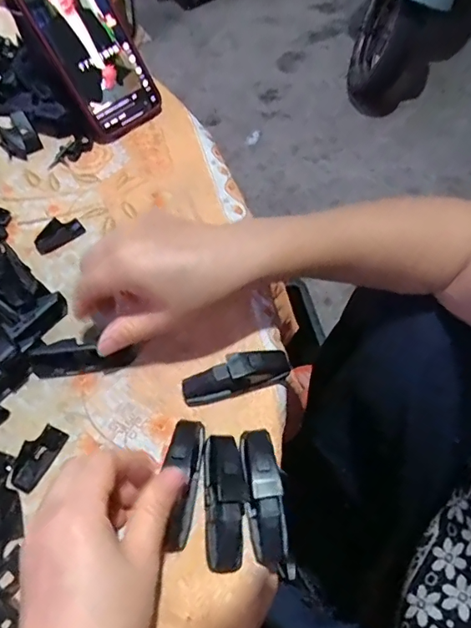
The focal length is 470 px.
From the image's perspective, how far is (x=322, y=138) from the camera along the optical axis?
1.287 meters

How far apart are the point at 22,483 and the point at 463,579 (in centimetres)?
28.9

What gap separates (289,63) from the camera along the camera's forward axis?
4.228ft

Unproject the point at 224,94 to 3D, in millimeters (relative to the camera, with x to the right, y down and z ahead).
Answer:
(-33, -651, 1383)

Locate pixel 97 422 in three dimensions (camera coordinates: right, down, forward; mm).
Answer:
(-95, 75, 319)

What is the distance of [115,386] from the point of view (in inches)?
13.08

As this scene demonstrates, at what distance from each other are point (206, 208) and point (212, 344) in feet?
0.419

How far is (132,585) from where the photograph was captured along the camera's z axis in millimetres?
217

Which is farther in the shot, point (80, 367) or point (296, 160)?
point (296, 160)

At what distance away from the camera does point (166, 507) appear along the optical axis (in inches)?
9.83

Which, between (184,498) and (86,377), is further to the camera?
(86,377)

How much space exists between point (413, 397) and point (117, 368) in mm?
251

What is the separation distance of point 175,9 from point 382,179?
0.934 m

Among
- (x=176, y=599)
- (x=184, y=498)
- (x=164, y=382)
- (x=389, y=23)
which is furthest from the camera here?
(x=389, y=23)

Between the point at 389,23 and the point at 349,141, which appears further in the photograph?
the point at 349,141

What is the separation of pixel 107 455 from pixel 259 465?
8.9 centimetres

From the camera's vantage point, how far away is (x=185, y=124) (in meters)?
0.448

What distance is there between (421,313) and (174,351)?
0.199 m

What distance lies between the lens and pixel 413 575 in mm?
323

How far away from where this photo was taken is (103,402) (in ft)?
1.071

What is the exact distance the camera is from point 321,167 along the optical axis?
1.266 metres

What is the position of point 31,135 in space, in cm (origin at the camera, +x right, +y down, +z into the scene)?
(-19.6, -17.1, 44.7)

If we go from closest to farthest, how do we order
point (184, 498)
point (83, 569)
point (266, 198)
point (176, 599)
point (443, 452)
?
1. point (83, 569)
2. point (176, 599)
3. point (184, 498)
4. point (443, 452)
5. point (266, 198)
